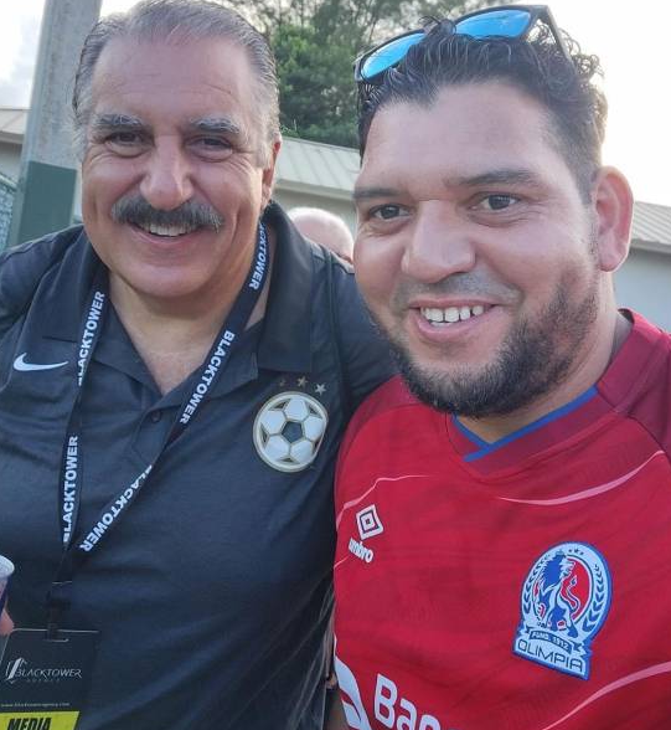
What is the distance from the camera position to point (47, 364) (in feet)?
7.15

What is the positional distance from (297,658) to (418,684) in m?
0.80

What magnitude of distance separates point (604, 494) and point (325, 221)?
362 centimetres

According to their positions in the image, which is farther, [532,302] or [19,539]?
[19,539]

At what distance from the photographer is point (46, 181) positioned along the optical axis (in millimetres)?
4051

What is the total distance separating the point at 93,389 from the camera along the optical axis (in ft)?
7.07

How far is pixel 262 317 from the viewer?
225cm

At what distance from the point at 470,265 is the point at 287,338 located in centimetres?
73

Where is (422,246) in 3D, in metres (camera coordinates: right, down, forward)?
(0.18, -0.25, 1.58)

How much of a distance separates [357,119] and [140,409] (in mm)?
982

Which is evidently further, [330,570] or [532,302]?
[330,570]

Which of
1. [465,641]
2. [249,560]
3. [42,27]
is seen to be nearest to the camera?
[465,641]

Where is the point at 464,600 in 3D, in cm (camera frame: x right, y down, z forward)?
(26, 47, 153)

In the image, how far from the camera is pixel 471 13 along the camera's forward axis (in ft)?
5.71

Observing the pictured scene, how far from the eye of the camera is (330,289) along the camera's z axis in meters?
2.34

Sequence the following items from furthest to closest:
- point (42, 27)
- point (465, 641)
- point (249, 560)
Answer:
1. point (42, 27)
2. point (249, 560)
3. point (465, 641)

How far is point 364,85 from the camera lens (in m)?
1.96

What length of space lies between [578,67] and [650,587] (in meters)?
1.12

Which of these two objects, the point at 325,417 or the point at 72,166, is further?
the point at 72,166

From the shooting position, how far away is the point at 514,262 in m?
1.53

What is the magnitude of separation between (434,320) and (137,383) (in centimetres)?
95

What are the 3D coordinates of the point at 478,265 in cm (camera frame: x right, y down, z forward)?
(29, -20, 156)

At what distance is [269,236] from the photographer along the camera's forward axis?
245 centimetres
